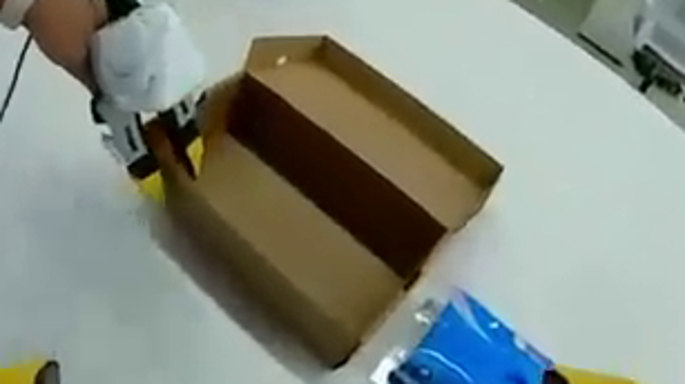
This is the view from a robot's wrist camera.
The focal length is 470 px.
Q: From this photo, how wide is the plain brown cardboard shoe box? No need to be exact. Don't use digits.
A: Thirty centimetres.
